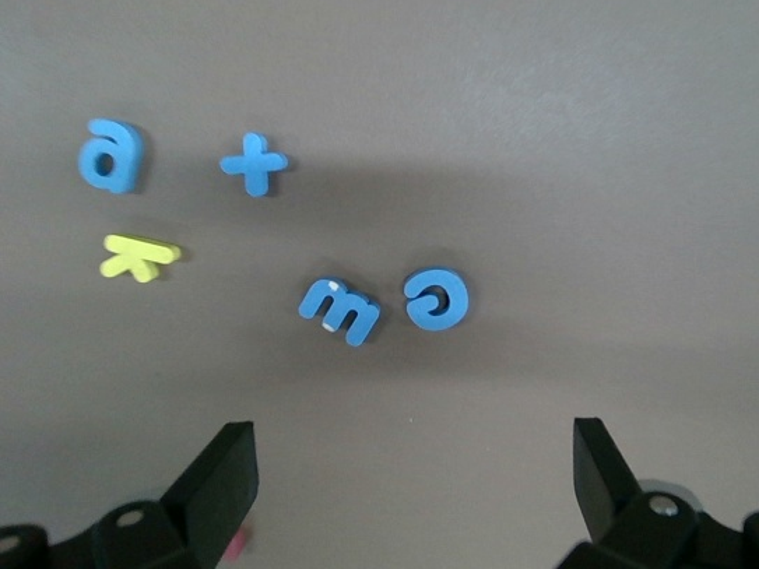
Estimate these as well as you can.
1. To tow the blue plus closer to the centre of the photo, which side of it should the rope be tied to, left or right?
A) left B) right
B
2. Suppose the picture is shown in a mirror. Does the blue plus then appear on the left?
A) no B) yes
A
